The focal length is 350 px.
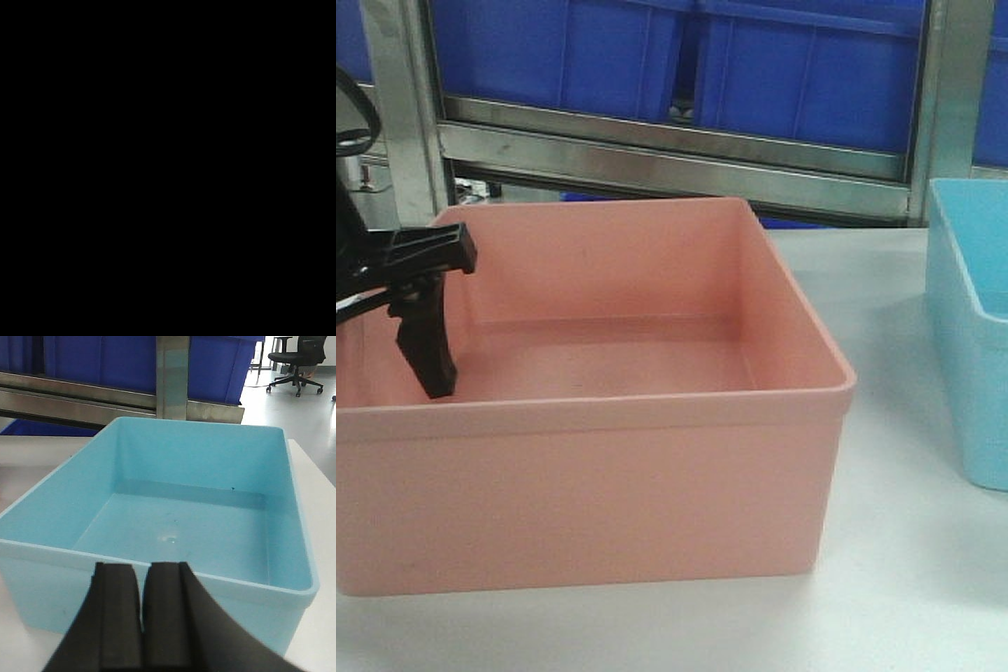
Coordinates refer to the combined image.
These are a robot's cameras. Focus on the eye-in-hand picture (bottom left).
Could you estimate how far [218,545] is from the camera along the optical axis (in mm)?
436

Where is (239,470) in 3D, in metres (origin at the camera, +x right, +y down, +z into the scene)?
(0.109, -0.052, 0.539)

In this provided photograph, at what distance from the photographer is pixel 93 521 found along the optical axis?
1.542 feet

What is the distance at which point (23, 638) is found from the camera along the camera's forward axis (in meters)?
0.32

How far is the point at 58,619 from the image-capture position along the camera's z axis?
0.31 m

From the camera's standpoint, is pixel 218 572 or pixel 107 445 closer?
pixel 218 572

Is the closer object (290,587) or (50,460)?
(290,587)

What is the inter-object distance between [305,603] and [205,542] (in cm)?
21.4

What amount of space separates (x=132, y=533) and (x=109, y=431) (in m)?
0.15

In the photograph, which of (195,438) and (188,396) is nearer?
(195,438)

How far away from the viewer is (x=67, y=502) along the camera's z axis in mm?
394

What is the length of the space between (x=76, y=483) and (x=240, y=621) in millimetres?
252

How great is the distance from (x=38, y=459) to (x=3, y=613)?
0.39 metres

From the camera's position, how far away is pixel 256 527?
47.0 cm

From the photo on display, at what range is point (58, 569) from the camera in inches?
10.76

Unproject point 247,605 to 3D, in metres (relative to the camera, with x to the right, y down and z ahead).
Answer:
(0.055, 0.069, 0.245)

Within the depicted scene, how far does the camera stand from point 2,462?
0.65m

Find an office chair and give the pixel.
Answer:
(297, 359)
